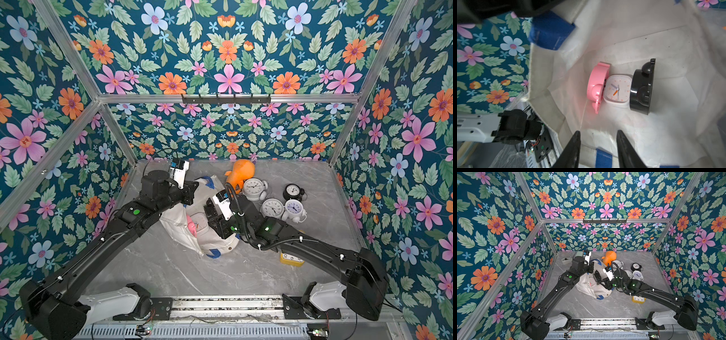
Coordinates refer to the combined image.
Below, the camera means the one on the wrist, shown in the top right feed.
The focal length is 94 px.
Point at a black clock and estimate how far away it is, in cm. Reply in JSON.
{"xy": [642, 90], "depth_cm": 19.3}
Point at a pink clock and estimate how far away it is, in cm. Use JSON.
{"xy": [597, 87], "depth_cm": 24.1}
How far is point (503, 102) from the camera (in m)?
0.566
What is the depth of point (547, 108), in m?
0.143
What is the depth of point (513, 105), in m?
0.562
